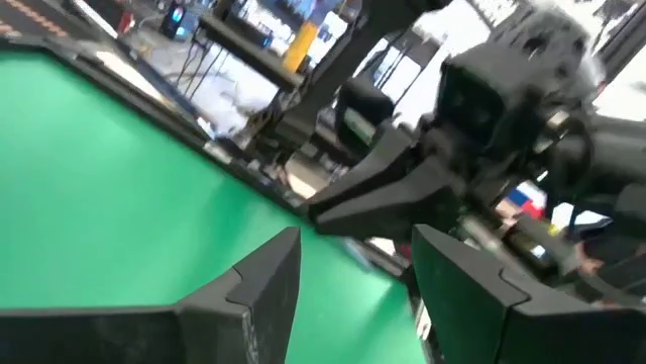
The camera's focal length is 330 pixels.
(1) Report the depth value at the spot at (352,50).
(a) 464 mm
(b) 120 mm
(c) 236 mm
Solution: a
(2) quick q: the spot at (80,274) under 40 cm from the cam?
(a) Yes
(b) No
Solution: a
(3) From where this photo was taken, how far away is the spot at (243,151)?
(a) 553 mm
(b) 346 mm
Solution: a
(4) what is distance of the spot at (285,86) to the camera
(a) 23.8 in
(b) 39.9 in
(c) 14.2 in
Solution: b
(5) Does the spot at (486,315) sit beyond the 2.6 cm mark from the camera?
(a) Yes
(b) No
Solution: a
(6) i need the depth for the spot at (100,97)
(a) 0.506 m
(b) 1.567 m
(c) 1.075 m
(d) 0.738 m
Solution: a
